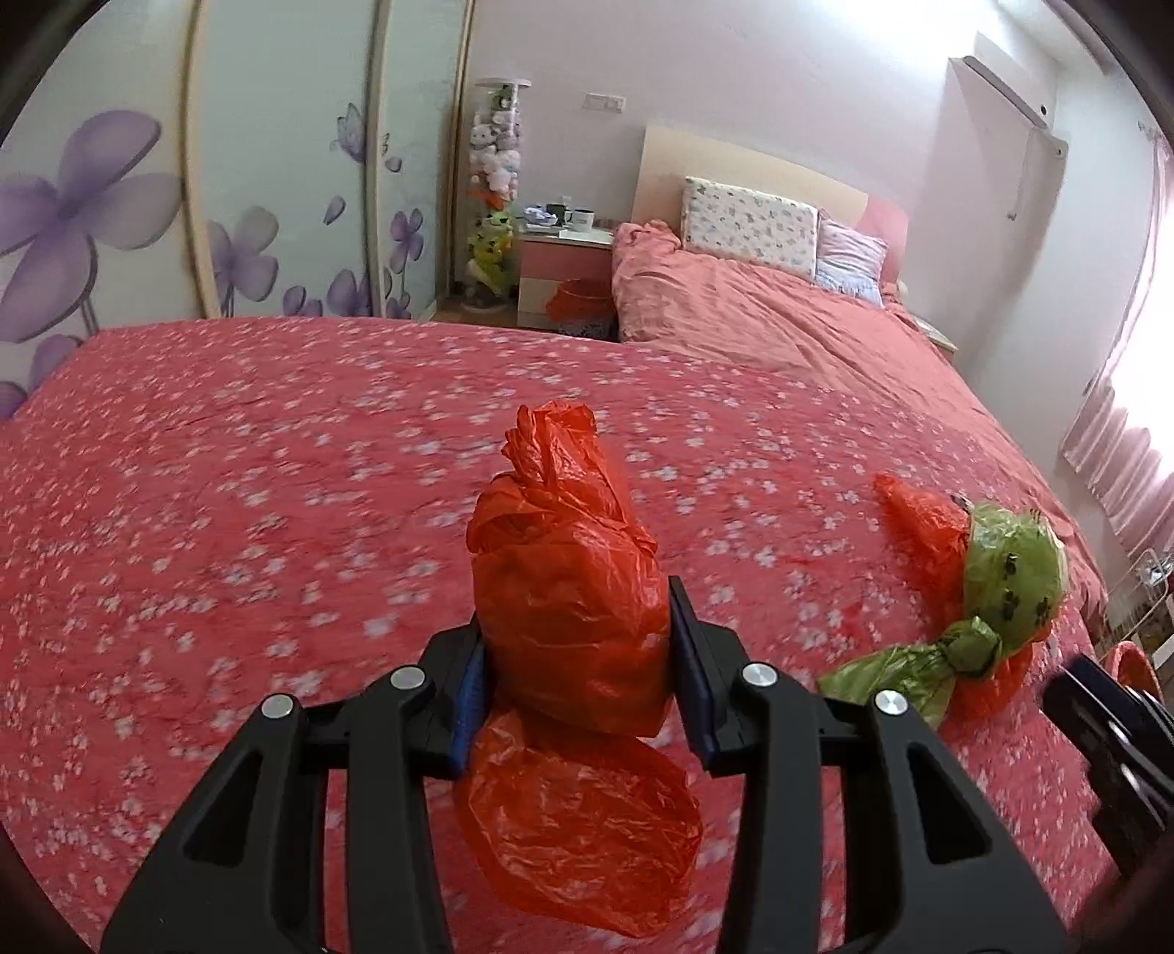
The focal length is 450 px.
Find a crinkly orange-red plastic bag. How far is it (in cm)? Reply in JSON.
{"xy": [569, 581], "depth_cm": 9.0}
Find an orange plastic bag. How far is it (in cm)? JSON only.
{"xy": [580, 826], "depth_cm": 7.2}
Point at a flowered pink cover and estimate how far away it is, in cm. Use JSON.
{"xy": [238, 511], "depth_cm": 18.8}
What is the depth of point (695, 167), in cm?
168.8
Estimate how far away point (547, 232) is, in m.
1.74
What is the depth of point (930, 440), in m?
0.35
